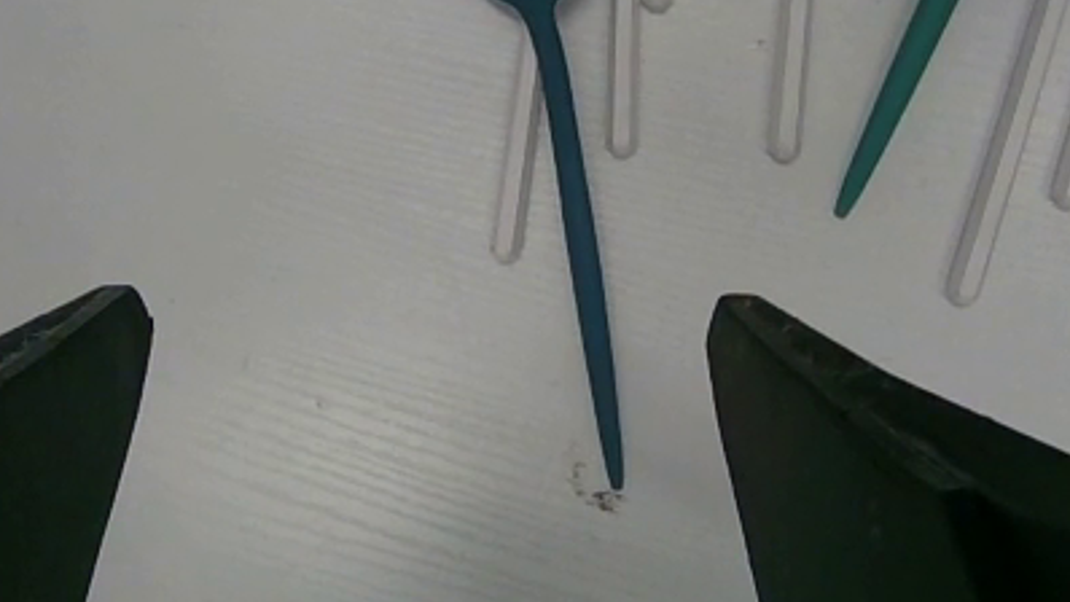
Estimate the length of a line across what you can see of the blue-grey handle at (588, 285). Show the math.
Real size ≈ 12.8 cm
Opposite edges: (543, 18), (623, 487)
Size in pixels = √((623 - 543)² + (487 - 18)²) = 476 px
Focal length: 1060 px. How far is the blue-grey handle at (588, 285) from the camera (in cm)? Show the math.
Depth = focal length × real size / size in pixels = 1060 × 12.8 / 476 = 28.5 cm
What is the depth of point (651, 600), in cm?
28.8
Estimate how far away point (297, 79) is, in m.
0.292
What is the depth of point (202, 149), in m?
0.298
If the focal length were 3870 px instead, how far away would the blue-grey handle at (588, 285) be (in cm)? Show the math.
Depth = focal length × real size / size in pixels = 3870 × 12.8 / 476 = 104.1 cm
